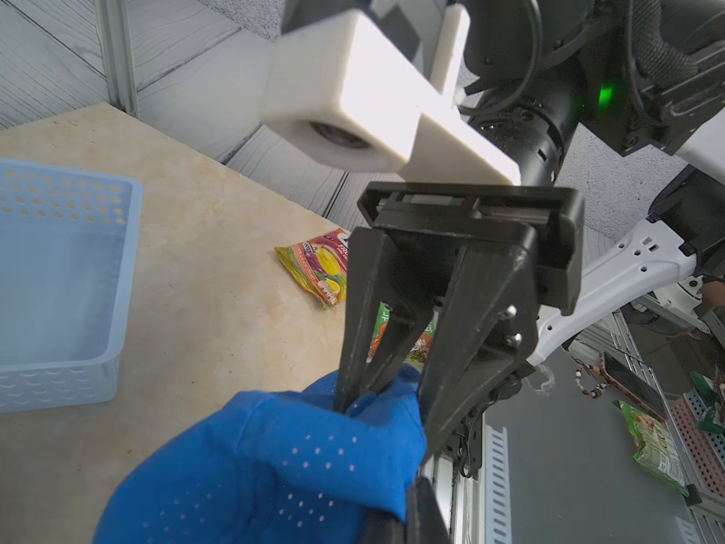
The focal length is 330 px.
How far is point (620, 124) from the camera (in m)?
0.180
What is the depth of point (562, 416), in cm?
58.0
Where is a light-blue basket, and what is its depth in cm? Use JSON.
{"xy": [25, 233], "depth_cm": 38.5}
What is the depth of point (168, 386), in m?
0.356
